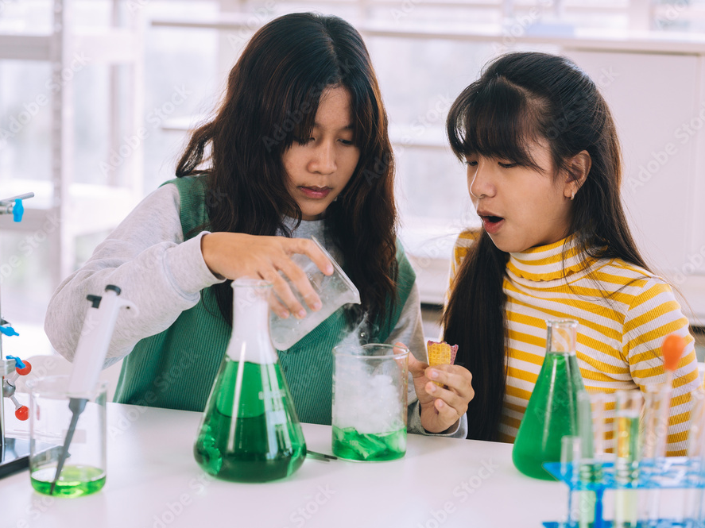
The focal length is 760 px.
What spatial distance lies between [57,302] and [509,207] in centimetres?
69

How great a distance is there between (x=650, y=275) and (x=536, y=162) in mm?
250

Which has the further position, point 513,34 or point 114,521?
point 513,34

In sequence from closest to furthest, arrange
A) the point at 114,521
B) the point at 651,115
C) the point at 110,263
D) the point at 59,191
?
the point at 114,521 → the point at 110,263 → the point at 651,115 → the point at 59,191

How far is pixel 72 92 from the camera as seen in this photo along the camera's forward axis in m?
2.95

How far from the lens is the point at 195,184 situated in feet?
4.21

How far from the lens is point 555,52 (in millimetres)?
2379

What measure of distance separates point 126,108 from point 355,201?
2303mm

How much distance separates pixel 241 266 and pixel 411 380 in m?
0.40

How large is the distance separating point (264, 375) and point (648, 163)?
6.14 ft

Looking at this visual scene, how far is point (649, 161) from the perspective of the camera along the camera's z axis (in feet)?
7.66

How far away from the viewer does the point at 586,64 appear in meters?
2.36

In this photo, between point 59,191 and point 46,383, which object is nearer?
point 46,383

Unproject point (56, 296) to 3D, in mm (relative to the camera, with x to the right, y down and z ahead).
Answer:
(-405, 45, 1040)

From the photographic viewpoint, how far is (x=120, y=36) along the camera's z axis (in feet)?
10.3

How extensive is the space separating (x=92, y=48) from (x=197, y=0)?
22.0 inches

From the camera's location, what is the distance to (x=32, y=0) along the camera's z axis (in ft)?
9.98

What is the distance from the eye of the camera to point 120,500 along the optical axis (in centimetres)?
80

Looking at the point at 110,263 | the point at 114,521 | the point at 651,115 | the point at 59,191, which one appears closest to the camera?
the point at 114,521

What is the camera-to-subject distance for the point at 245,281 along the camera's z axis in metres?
0.81

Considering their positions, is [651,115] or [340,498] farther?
[651,115]

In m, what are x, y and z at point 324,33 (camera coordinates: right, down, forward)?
(-0.04, -0.36, 1.19)

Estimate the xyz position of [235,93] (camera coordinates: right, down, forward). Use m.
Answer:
(-0.19, -0.27, 1.22)
